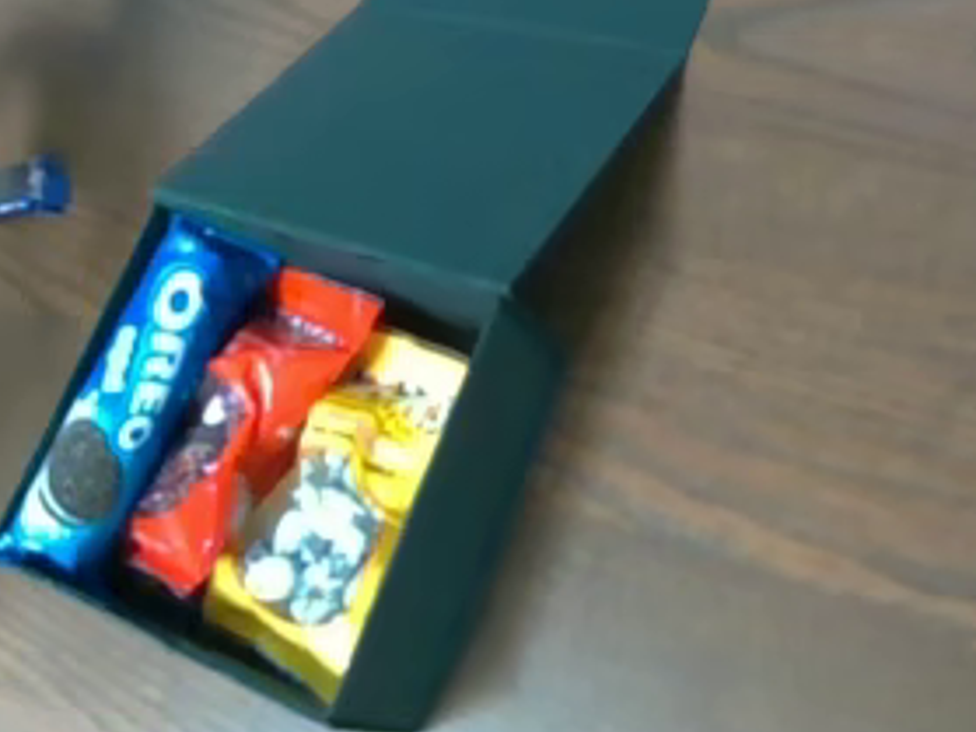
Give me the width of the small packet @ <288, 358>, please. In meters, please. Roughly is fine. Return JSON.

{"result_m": 0.05}

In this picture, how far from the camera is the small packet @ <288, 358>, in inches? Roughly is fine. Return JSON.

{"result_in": 20}

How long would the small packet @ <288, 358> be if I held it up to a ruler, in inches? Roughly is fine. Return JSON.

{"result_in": 6}

